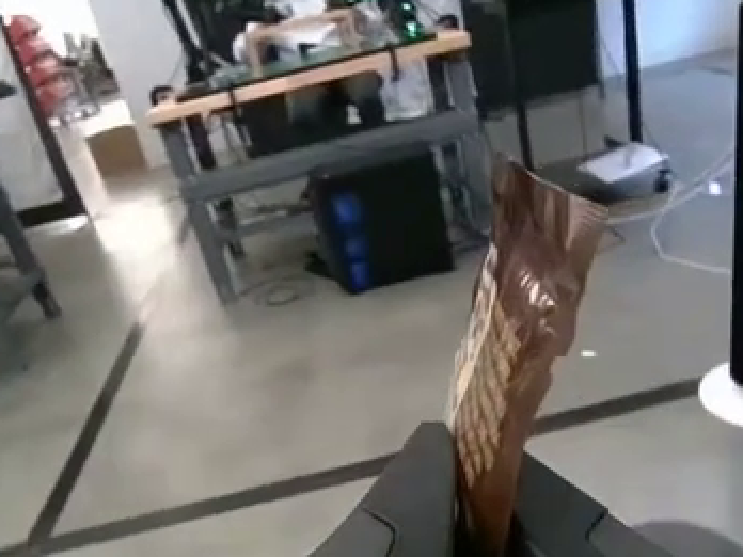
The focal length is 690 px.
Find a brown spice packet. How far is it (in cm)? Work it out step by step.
Position in the image: (547, 223)
Edges: (480, 555), (551, 186)
Span in pixels = √((551 - 480)² + (555 - 186)²) = 376 px
True span ≈ 4.4 cm
Distance = focal length · true span / span in pixels = 690 · 4.4 / 376 = 8.1 cm
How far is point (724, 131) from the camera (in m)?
3.296
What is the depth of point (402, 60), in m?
2.633
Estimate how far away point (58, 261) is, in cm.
404.7
